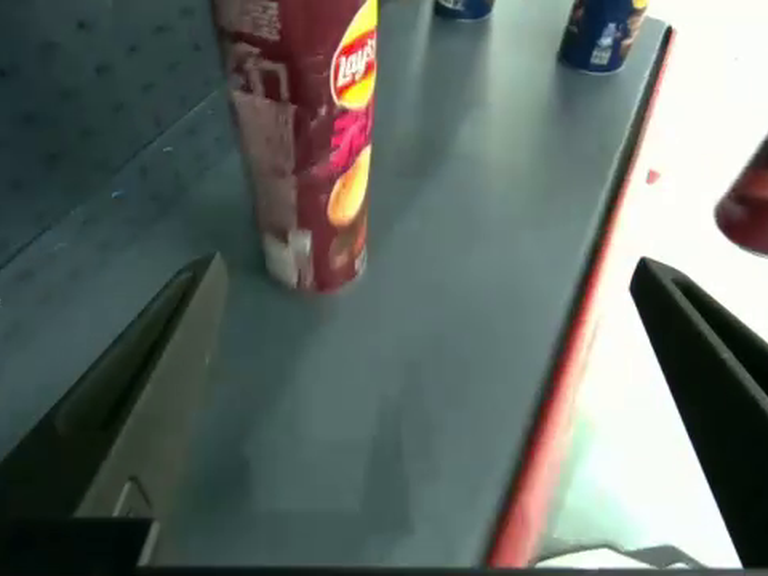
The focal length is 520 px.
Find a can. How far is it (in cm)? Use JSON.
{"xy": [300, 42], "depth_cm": 20.1}
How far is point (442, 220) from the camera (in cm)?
38.0
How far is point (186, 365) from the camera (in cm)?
10.0
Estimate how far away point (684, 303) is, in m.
0.105
